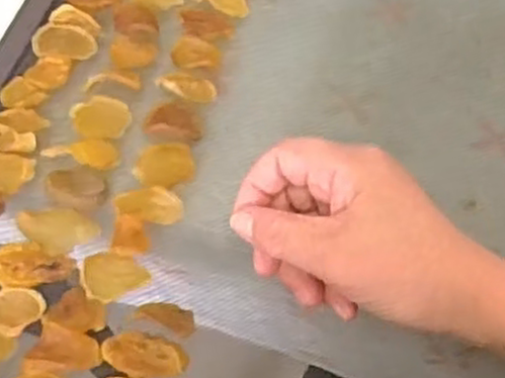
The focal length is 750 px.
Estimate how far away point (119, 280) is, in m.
0.37
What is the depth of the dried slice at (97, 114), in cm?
42.0
